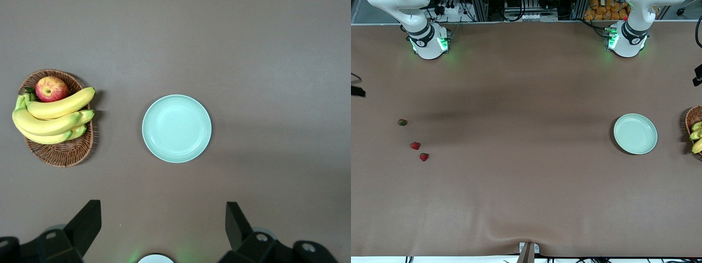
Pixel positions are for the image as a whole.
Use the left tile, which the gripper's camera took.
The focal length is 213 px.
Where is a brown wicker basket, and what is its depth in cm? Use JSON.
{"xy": [63, 154], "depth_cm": 63.9}
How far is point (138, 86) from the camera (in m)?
0.611
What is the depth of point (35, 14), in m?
0.576
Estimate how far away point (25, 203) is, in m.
0.683
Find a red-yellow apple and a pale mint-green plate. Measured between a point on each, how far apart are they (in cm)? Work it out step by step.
Red-yellow apple: at (51, 89), depth ~ 54.4 cm
Pale mint-green plate: at (176, 129), depth ~ 63.0 cm
Offset in the image plane ~ 34.0 cm
Depth offset = 63.0 - 54.4 = 8.6 cm
Straight-line distance = sqrt(offset in the image plane**2 + depth offset**2) = sqrt(34.0**2 + 8.6**2) = 35.1 cm
